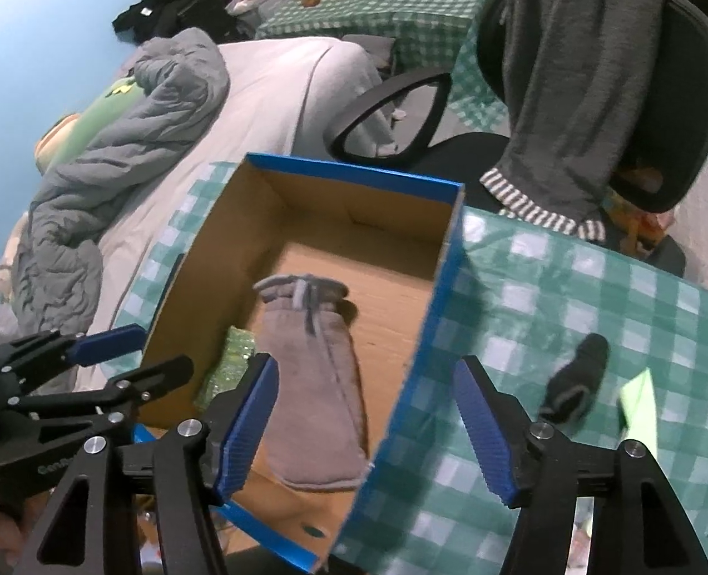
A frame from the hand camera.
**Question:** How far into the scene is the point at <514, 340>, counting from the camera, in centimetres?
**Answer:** 29.8

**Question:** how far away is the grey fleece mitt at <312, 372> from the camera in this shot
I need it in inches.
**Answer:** 11.9

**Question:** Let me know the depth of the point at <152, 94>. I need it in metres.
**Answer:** 0.805

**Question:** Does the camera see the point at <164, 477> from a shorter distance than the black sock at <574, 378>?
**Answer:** yes

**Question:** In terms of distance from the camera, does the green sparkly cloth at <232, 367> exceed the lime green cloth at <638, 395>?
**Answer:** yes

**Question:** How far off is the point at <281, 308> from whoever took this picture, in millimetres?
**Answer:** 317

